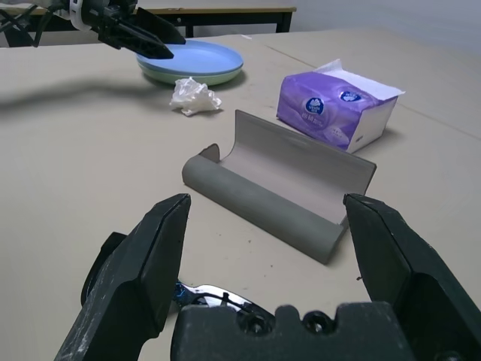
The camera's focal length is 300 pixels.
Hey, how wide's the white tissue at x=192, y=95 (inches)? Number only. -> 2.5
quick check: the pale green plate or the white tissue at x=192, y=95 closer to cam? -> white tissue
